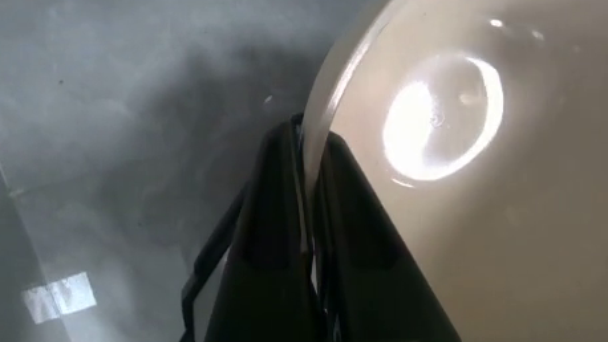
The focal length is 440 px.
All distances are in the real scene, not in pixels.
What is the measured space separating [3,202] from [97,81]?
0.218 meters

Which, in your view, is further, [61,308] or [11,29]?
[61,308]

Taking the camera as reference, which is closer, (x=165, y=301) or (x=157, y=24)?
(x=157, y=24)

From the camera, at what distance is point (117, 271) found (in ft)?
2.159

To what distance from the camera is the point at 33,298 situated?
0.598 meters

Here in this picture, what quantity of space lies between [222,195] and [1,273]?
314 mm

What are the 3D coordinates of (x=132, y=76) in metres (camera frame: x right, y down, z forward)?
(-0.243, -0.135, 0.590)

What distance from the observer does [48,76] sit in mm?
565

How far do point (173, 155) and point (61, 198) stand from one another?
0.578ft

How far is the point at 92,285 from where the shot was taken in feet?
2.153

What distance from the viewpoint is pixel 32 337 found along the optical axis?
57.3cm

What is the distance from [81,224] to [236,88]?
1.024 feet

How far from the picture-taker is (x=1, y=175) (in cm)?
58.6

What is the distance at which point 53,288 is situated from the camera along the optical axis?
2.112ft

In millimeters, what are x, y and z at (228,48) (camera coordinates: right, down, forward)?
(-108, -177, 608)

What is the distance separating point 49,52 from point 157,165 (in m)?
0.212

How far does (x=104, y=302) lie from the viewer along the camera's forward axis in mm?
667

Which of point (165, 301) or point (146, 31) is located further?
point (165, 301)

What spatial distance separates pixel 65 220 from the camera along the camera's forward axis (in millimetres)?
622

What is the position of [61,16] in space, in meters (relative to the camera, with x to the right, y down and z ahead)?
(-0.326, -0.208, 0.549)

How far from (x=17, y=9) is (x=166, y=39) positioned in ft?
0.642
